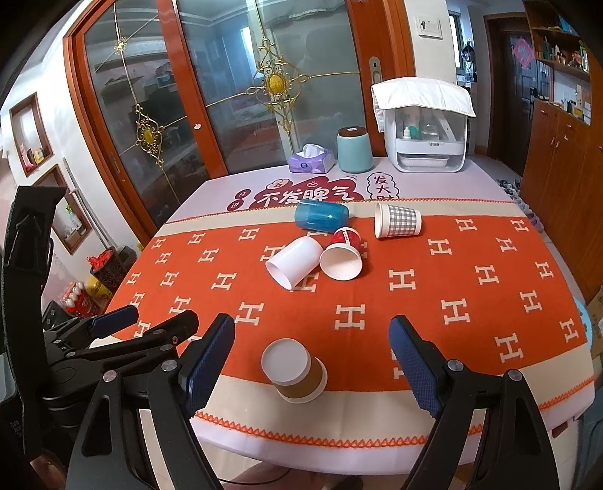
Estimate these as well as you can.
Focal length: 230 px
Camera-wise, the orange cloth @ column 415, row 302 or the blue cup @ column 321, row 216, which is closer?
Pretty sure it's the orange cloth.

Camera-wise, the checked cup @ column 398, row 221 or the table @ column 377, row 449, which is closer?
Pretty sure it's the table.

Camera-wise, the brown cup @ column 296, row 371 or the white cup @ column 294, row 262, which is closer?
Pretty sure it's the brown cup.

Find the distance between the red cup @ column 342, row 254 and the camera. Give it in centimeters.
Somewhere near 39.4 centimeters.

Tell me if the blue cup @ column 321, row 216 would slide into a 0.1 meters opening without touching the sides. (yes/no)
yes

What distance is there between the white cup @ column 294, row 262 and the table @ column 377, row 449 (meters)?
Looks like 0.322 meters.

